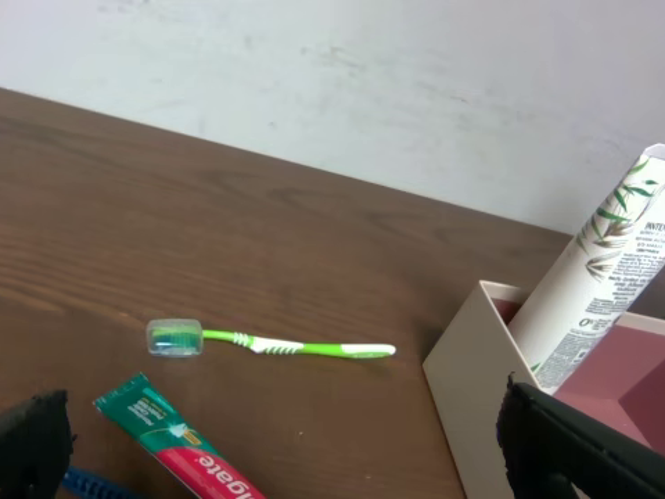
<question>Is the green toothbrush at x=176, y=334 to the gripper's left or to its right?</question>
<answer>That's left.</answer>
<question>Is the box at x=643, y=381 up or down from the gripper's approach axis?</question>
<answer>For pointing at the box at x=643, y=381, the required vertical shift in the tool frame is down.</answer>
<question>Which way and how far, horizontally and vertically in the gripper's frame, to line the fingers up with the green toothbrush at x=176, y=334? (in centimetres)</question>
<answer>The sideways and vertical offset from the gripper's axis to the green toothbrush at x=176, y=334 is 6.8 cm to the left and 11.4 cm down.</answer>
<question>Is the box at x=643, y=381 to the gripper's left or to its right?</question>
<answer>That's right.</answer>
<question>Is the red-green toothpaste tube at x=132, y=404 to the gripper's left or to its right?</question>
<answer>That's left.</answer>
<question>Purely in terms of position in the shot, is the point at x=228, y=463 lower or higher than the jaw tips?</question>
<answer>The point at x=228, y=463 is lower in the shot.</answer>
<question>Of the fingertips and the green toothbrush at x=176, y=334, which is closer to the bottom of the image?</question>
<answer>The fingertips are closer to the bottom edge than the green toothbrush at x=176, y=334.</answer>
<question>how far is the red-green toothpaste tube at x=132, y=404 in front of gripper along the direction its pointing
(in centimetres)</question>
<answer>The red-green toothpaste tube at x=132, y=404: 12.2 cm.</answer>
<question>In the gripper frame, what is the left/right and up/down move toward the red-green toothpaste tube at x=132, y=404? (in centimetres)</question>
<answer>You'd move 8.3 cm to the left and 12.0 cm down.</answer>
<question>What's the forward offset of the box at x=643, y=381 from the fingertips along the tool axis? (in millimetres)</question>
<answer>205 mm along the approach axis.</answer>
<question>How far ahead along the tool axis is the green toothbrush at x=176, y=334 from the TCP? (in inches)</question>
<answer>The green toothbrush at x=176, y=334: 7.1 in.</answer>
